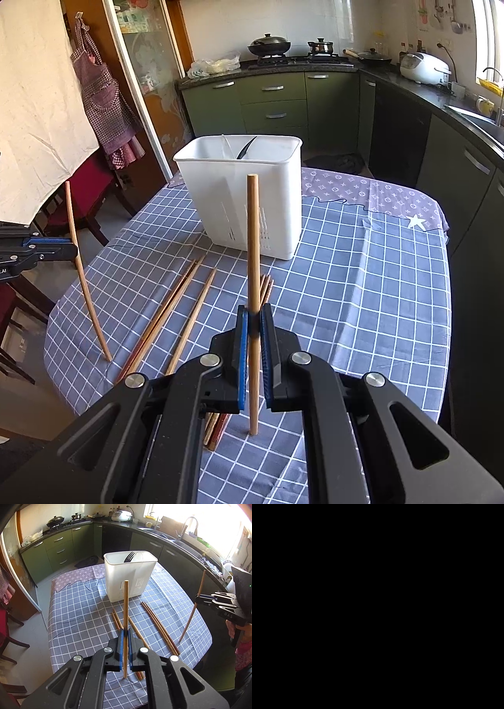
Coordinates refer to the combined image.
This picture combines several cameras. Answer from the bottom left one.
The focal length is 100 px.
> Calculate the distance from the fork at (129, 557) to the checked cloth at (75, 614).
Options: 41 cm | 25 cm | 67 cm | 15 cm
25 cm
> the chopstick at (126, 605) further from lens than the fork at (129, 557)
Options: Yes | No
No
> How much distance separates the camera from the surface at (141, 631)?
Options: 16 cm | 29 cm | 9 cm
29 cm
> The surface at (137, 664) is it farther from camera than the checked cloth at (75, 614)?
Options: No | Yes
No
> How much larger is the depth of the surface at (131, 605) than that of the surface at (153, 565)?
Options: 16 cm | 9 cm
9 cm
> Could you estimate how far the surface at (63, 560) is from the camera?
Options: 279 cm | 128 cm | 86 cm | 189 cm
128 cm
